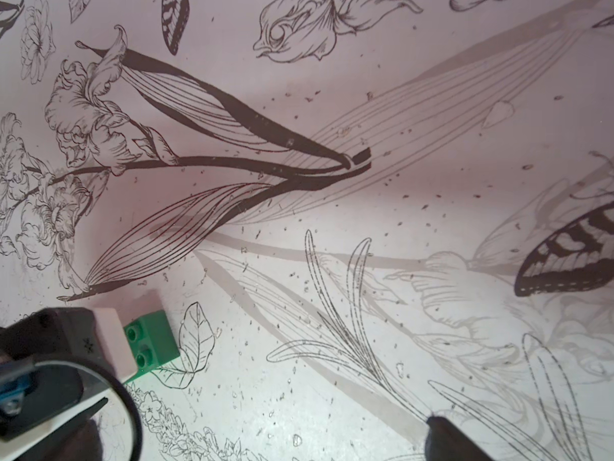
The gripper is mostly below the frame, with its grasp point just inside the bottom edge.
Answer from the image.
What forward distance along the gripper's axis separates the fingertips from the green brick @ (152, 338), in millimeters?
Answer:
about 106 mm
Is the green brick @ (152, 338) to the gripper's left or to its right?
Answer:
left
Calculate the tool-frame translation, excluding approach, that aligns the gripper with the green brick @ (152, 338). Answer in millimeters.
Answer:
71 mm left and 58 mm down
